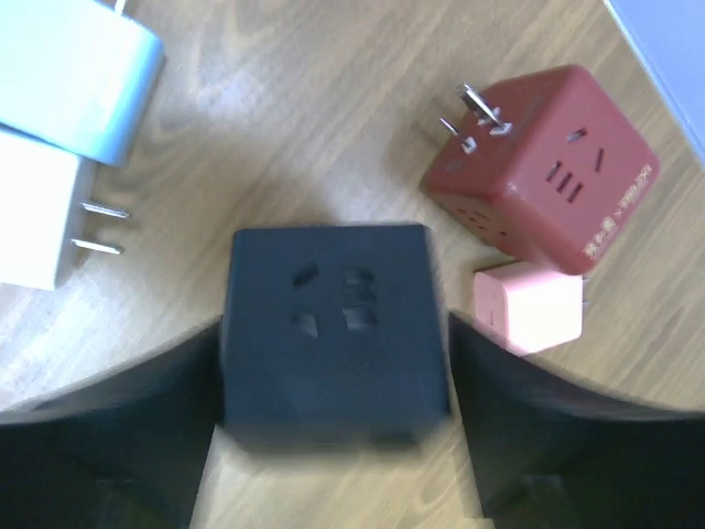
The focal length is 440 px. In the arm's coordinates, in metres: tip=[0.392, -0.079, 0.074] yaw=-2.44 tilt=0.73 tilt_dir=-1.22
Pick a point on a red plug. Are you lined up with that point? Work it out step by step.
Red plug: pixel (544, 171)
Going straight down, the gripper lands at: (339, 324)
Error right in the image: about 0.077 m
Error up in the image: about 0.050 m
Image right, in the arm's axes = (cos(yaw), sin(yaw)) = (cos(-2.44), sin(-2.44)) = (-0.764, -0.645)
Image up, in the arm's axes = (-sin(yaw), cos(yaw)) = (0.645, -0.764)
Move = error right * image right + error up * image up = 0.077 * (-0.764, -0.645) + 0.050 * (0.645, -0.764) = (-0.027, -0.088) m
Goal = tip + move = (0.392, -0.079) + (-0.027, -0.088) = (0.365, -0.167) m
Distance to move = sqrt((-0.027)^2 + (-0.088)^2) = 0.092 m
Lined up (within 0.02 m)? 0.092 >= 0.02, so no
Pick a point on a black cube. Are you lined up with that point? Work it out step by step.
Black cube: pixel (334, 347)
Going straight down, the gripper lands at: (339, 324)
Error right in the image: about -0.012 m
Error up in the image: about 0.008 m (as if seen from straight overhead; perspective puts the point's pixel below the landing spot)
Image right, in the arm's axes = (cos(yaw), sin(yaw)) = (cos(-2.44), sin(-2.44)) = (-0.764, -0.645)
Image up, in the arm's axes = (-sin(yaw), cos(yaw)) = (0.645, -0.764)
Move = error right * image right + error up * image up = -0.012 * (-0.764, -0.645) + 0.008 * (0.645, -0.764) = (0.014, 0.002) m
Goal = tip + move = (0.392, -0.079) + (0.014, 0.002) = (0.406, -0.077) m
Distance to move = sqrt(0.014^2 + 0.002^2) = 0.014 m
Lined up (within 0.02 m)? 0.014 < 0.02, so yes
